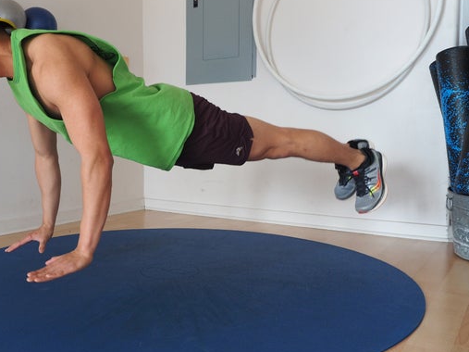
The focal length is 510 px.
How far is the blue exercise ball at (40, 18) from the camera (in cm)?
298.7
